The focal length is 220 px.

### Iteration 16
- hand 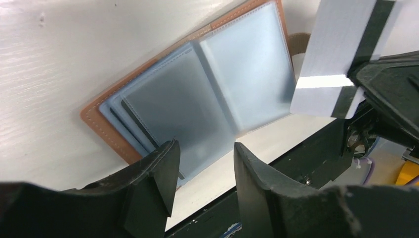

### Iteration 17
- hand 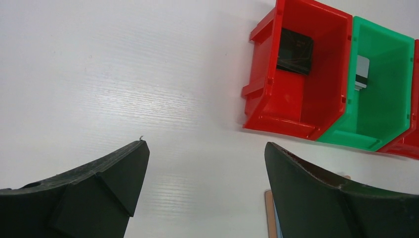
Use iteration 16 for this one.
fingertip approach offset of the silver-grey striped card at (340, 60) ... 5.0cm
